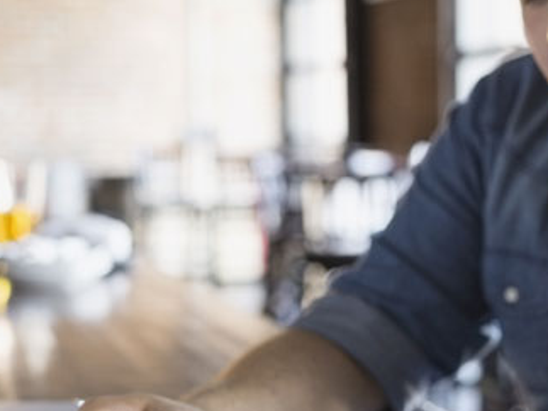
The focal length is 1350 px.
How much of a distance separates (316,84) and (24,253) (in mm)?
8454

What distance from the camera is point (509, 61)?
1735mm

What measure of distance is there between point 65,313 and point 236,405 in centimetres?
108

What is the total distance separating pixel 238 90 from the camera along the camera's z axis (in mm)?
12010

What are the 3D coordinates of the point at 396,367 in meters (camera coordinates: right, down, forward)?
(0.13, 0.17, 1.46)

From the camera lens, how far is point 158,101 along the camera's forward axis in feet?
39.5

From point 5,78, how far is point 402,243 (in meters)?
10.5

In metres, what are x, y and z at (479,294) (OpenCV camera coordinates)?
(0.25, 0.11, 1.65)

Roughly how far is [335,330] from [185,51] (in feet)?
35.2

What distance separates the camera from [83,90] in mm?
11882

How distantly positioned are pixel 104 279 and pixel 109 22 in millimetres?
9365

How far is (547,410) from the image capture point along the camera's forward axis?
152 centimetres

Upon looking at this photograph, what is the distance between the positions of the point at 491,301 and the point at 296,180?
658cm

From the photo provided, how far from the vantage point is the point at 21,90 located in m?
11.8

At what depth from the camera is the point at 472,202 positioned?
65.0 inches

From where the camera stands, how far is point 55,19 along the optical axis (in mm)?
11849

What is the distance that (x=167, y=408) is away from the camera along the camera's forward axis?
1171 millimetres

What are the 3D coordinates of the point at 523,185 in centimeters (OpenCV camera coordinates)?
(29, -2, 158)
